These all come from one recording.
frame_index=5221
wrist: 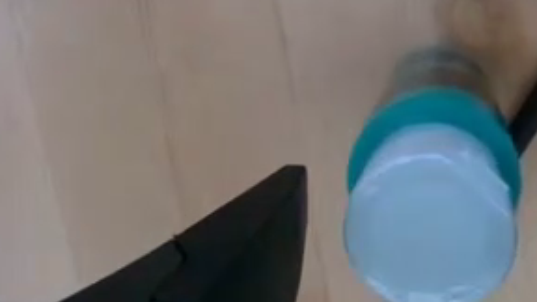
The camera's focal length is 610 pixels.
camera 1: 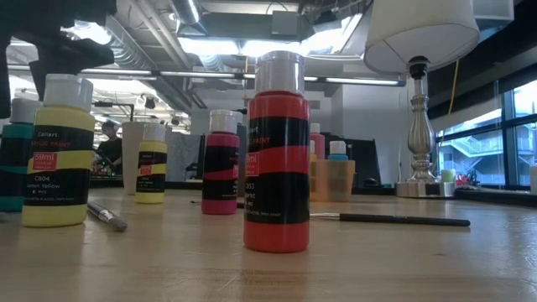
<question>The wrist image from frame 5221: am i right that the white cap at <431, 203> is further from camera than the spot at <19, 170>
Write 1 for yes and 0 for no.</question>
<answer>0</answer>
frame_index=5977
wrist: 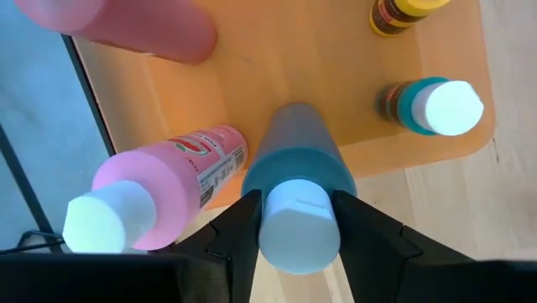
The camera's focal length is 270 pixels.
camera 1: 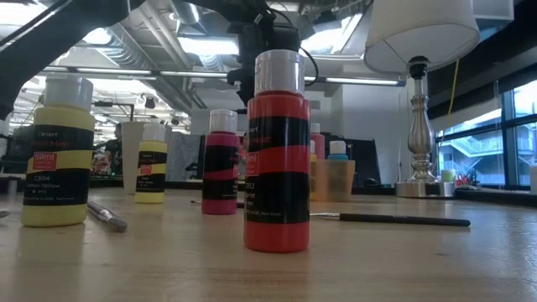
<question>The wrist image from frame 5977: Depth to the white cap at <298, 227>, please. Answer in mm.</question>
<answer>84</answer>
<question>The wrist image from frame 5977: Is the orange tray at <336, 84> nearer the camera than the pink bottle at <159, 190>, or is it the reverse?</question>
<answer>pink bottle</answer>
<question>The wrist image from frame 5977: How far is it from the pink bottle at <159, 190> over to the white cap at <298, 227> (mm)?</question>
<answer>69</answer>
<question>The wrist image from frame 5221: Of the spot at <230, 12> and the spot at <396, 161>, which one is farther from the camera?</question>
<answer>spot at <230, 12></answer>
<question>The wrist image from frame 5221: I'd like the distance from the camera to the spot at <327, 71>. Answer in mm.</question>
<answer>190</answer>
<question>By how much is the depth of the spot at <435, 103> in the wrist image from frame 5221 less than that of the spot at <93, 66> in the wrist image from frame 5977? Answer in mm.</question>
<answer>145</answer>
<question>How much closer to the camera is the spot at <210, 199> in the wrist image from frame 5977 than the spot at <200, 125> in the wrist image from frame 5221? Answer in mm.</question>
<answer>50</answer>
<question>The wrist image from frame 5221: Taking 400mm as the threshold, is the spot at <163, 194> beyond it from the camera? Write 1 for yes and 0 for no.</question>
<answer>0</answer>
